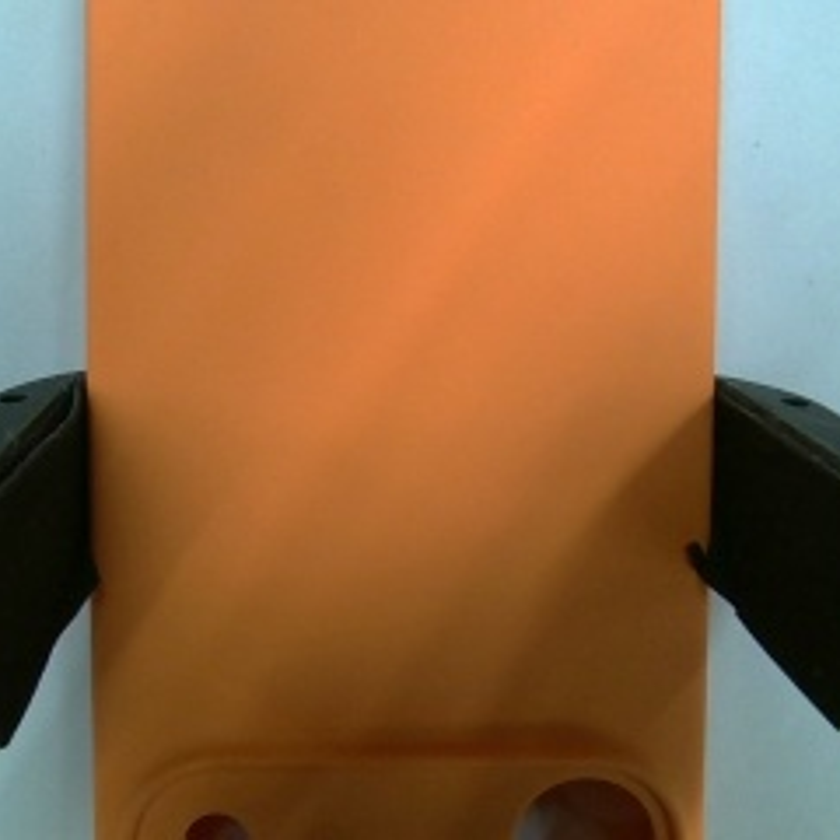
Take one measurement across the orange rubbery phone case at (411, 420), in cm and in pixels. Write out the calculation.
True size ≈ 6.8 cm
Opposite edges: (96, 420), (708, 420)
Size in the image = 708 − 96 = 612 px
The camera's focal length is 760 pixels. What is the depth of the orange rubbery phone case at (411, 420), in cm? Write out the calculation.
Distance = focal length × true size ÷ size in the image = 760 × 6.8 ÷ 612 = 8.4 cm
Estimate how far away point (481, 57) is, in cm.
8.2
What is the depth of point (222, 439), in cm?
8.4
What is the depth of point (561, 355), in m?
0.084
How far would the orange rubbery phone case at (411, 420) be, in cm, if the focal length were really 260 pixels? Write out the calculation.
Distance = focal length × true size ÷ size in the image = 260 × 6.8 ÷ 612 = 2.9 cm
